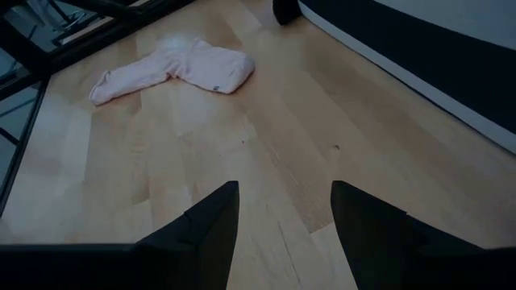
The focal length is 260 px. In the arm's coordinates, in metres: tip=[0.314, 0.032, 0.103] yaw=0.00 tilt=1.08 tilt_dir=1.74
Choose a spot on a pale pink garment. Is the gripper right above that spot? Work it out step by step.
Pale pink garment: pixel (214, 68)
Going straight down, the gripper lands at: (321, 263)
Offset right in the image ≈ -0.107 m
Offset up in the image ≈ 0.264 m
Image right, in the arm's axes = (cos(yaw), sin(yaw)) = (cos(0.00), sin(0.00)) = (1.000, 0.000)
Image up, in the arm's axes = (-sin(yaw), cos(yaw)) = (0.000, 1.000)
Move = offset right × image right + offset up × image up = -0.107 × (1.000, 0.000) + 0.264 × (0.000, 1.000) = (-0.107, 0.264) m
Target = tip + move = (0.314, 0.032) + (-0.107, 0.264) = (0.207, 0.296) m
Length of the move = √((-0.107)² + 0.264²) = 0.285 m
Lined up (within 0.02 m)? 0.285 ≥ 0.02, so no
